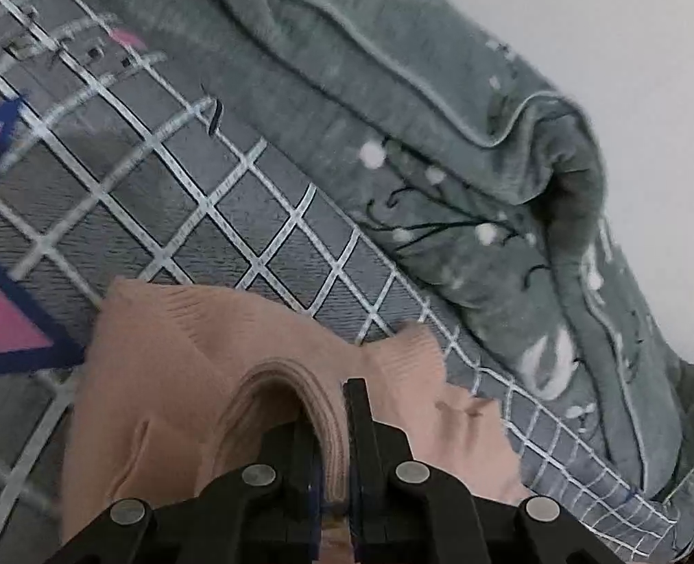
Question: Please compute the straight-line distance between the rumpled grey-green quilt at [406, 81] and the grey checked bed sheet at [173, 191]. Answer in a sentence.
Answer: A string stretched from the rumpled grey-green quilt at [406, 81] to the grey checked bed sheet at [173, 191] would measure 183 mm.

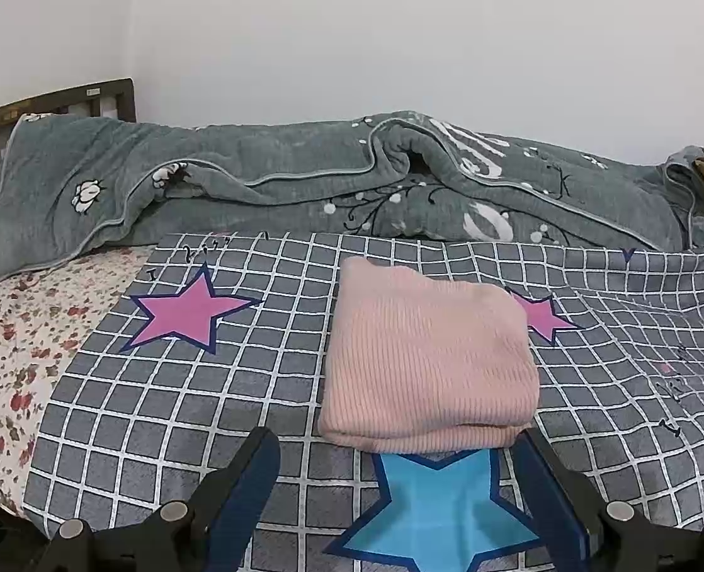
Question: Please compute the straight-line distance between the point at [648, 97] and the grey checked sheet at [163, 435]. Answer in a sentence.
Answer: A string stretched from the point at [648, 97] to the grey checked sheet at [163, 435] would measure 1260 mm.

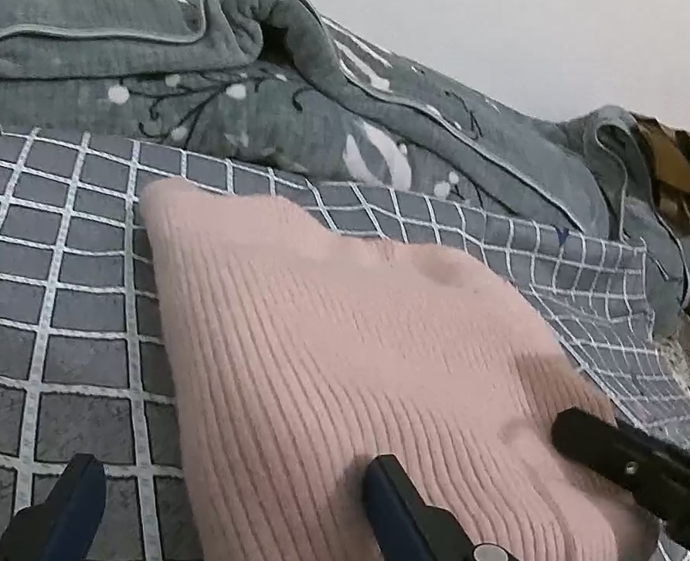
Question: Please compute the straight-line distance between the folded pink ribbed knit garment at [320, 390] and the rumpled grey-green quilt at [103, 66]. Answer in a sentence.
Answer: A string stretched from the folded pink ribbed knit garment at [320, 390] to the rumpled grey-green quilt at [103, 66] would measure 372 mm.

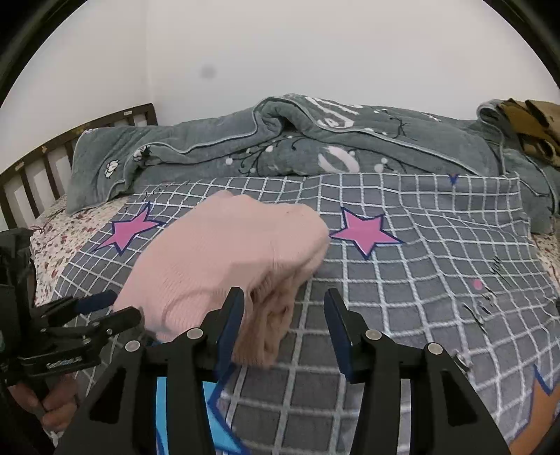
Question: Please compute the straight-line distance between the point at [320, 246] and the crumpled grey-green quilt at [315, 140]. Answer in a sentence.
Answer: A string stretched from the point at [320, 246] to the crumpled grey-green quilt at [315, 140] would measure 332 mm.

